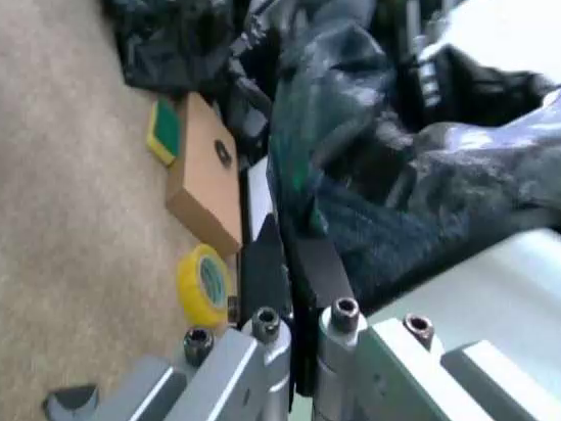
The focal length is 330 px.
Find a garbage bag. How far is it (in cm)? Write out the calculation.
Location: (173, 26)
Opposite edges: (115, 36), (234, 36)
Size in pixels = 234 - 115 = 119 px
Physical size ≈ 29.2 cm
Distance = focal length * physical size / size in pixels = 330 * 29.2 / 119 = 81.0 cm
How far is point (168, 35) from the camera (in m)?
0.743
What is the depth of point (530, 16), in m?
0.636
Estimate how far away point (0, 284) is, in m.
0.371
